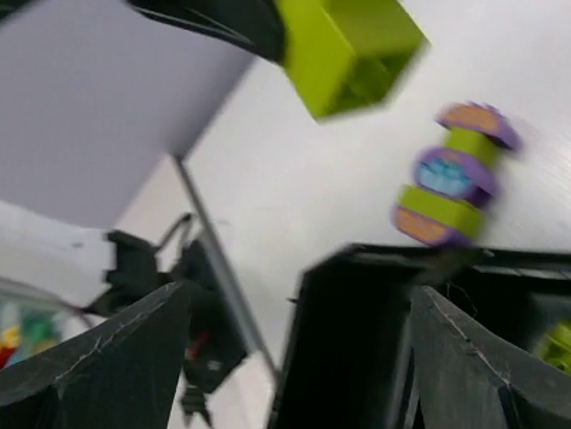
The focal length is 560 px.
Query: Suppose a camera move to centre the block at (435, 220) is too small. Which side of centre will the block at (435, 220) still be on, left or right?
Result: right
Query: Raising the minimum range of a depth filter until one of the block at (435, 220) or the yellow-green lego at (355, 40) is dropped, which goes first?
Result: the yellow-green lego
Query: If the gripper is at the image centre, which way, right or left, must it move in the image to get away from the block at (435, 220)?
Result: left
